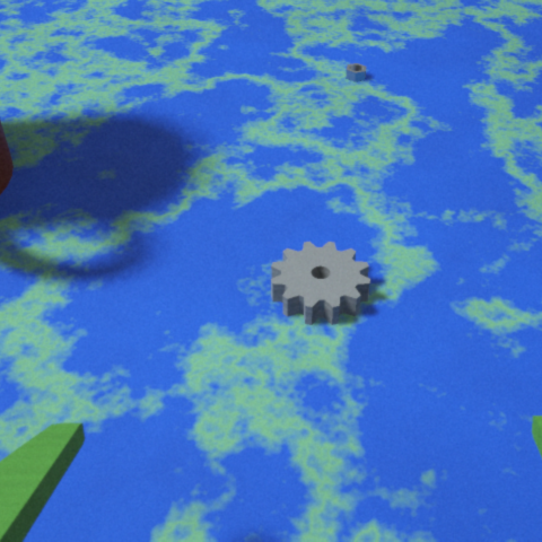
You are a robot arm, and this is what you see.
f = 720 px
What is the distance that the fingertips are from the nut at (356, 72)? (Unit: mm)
249 mm
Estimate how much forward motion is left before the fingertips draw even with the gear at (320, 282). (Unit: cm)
9 cm
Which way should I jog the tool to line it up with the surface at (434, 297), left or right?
right
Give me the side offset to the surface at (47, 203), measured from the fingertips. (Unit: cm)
left by 11 cm
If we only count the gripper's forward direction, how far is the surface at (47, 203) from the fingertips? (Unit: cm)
14 cm
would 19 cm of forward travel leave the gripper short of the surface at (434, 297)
no
